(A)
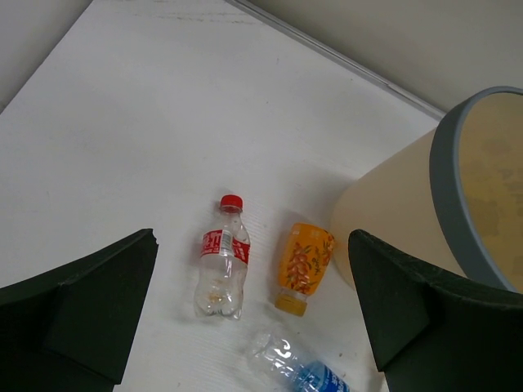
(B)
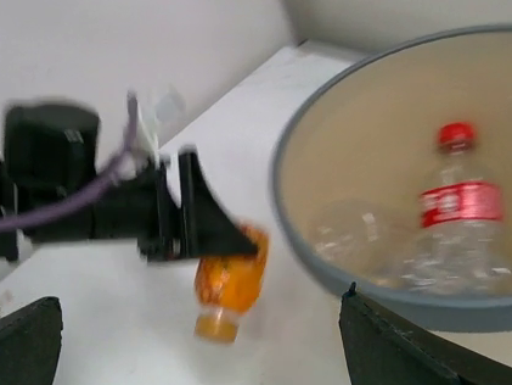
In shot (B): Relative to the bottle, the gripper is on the left.
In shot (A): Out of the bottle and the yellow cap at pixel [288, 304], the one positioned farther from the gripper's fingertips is the yellow cap.
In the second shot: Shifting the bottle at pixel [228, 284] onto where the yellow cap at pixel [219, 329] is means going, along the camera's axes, 0.8 centimeters to the left, 4.2 centimeters down and 0.9 centimeters forward.
